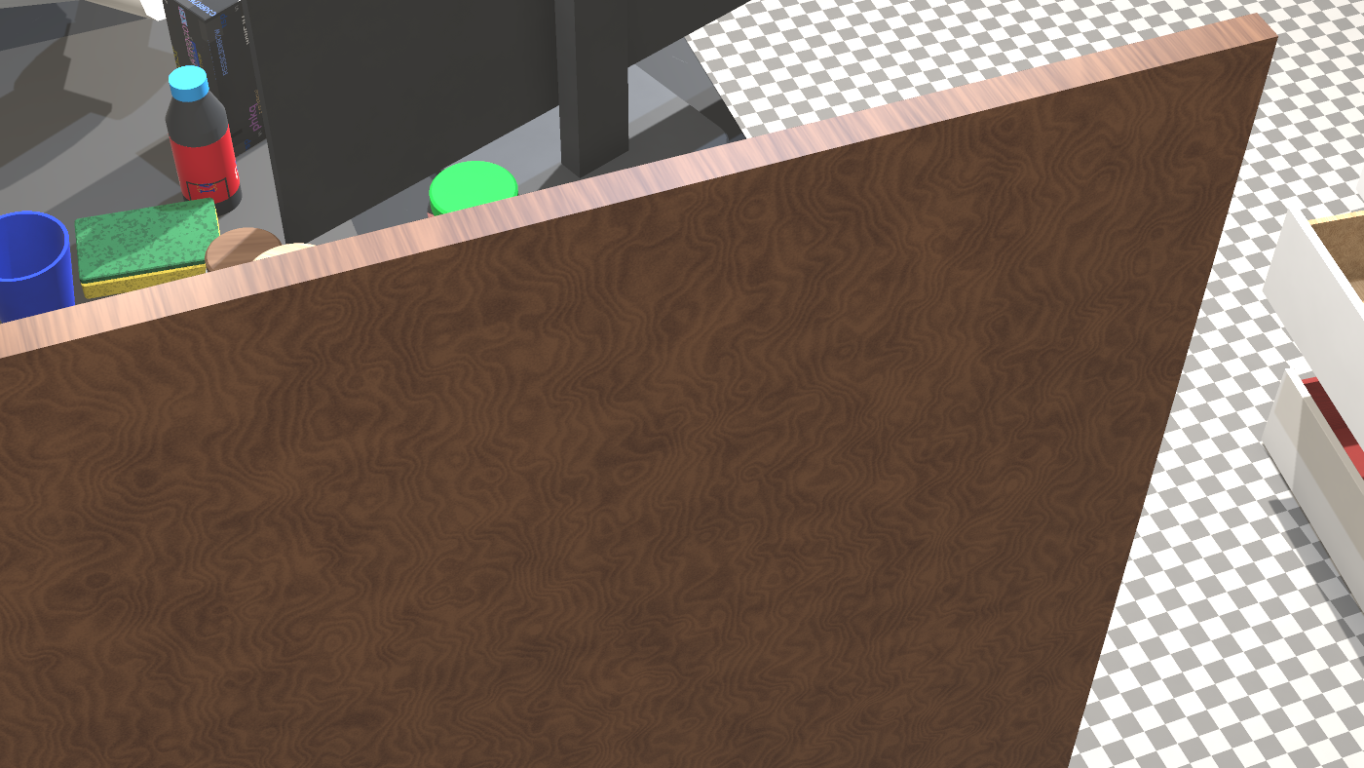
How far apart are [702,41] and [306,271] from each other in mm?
2567

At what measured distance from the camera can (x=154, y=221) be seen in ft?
5.504

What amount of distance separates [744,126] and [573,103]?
158.2 centimetres

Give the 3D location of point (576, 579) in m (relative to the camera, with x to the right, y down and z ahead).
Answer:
(-0.058, 0.106, 1.108)

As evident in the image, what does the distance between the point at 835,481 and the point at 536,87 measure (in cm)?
65.1

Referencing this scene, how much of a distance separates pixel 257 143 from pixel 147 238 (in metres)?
0.161

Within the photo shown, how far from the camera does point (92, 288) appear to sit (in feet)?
5.384

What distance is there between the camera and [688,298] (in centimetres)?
97.9

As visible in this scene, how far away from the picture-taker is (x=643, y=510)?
1.086 meters

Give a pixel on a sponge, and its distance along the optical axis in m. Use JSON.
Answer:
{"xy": [144, 247], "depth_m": 1.657}

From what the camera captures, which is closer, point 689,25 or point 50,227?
point 50,227

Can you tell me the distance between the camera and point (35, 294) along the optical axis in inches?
61.64

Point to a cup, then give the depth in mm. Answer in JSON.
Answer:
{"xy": [33, 254], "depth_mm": 1621}

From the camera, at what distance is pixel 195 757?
3.595ft

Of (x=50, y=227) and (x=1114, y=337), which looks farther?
(x=50, y=227)

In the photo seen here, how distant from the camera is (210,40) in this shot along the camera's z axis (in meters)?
1.671

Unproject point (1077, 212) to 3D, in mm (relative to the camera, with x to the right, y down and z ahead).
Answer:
(202, -88, 1042)

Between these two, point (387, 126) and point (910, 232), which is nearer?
point (910, 232)

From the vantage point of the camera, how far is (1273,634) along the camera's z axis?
2.594m
